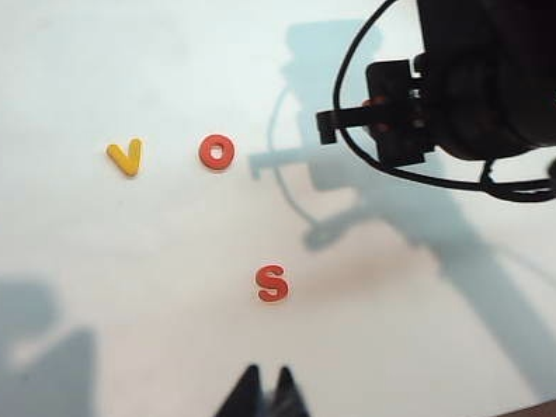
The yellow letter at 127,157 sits 35 cm from the gripper's fingertips.
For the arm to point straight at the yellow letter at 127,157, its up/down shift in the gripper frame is 14 cm down.
